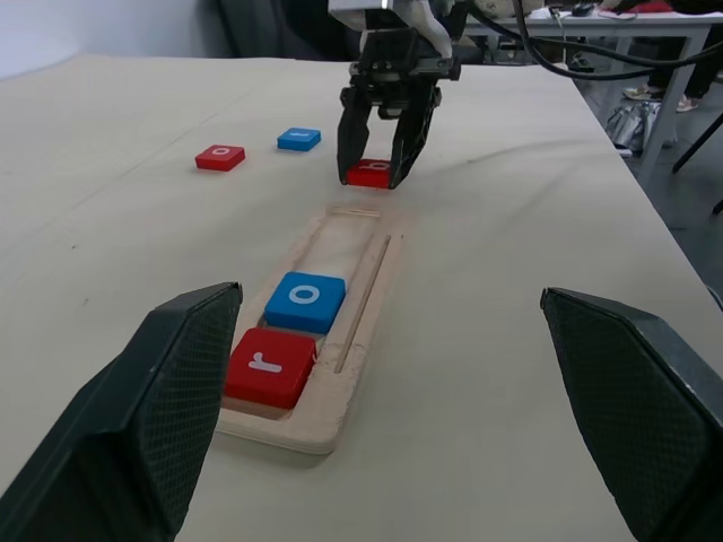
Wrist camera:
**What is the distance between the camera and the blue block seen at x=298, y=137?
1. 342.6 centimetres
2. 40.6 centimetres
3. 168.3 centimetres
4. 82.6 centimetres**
2

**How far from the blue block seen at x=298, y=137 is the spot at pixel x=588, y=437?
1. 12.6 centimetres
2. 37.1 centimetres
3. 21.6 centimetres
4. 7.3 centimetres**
2

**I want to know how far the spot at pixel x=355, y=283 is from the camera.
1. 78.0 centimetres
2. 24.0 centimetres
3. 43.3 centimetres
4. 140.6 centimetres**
2

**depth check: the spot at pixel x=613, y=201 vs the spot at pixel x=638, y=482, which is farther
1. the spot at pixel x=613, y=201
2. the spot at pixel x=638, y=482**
1

